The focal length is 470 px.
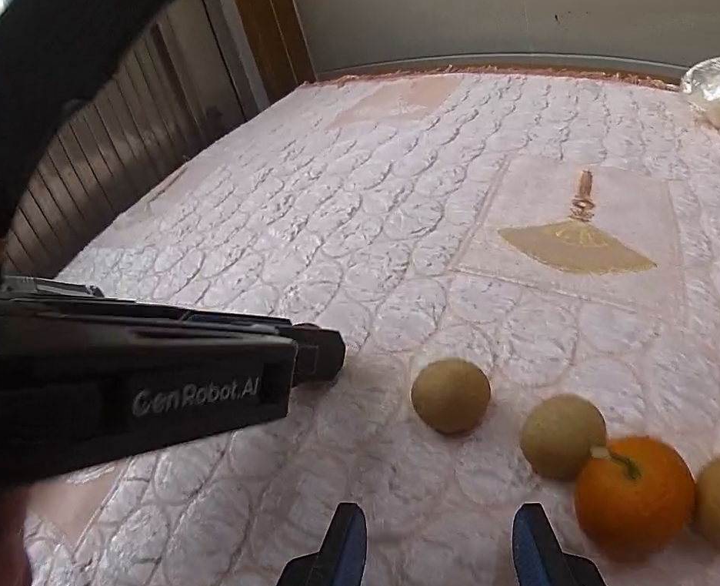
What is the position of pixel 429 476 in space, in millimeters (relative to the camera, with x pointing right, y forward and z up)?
(21, 138, -57)

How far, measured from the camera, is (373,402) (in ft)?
0.55

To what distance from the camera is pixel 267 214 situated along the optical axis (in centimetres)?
31.7

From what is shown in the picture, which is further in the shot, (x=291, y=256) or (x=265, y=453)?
(x=291, y=256)

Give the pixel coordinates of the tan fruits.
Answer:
(451, 395)

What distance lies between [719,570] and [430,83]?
50.1 cm

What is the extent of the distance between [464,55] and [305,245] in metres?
0.53

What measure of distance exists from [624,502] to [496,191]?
207 mm

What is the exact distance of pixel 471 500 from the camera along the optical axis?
0.419 ft

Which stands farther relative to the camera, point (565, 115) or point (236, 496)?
point (565, 115)

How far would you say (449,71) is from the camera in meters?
0.53

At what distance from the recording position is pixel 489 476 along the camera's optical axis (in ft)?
0.43

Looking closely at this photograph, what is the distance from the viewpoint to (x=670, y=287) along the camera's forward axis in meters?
0.17

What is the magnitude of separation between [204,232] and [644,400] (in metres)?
0.30

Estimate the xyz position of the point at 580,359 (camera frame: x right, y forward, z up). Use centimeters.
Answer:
(7.9, 15.7, -2.2)

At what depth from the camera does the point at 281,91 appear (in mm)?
753

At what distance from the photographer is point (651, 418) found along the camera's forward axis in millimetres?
130

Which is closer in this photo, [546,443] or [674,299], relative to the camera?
[546,443]
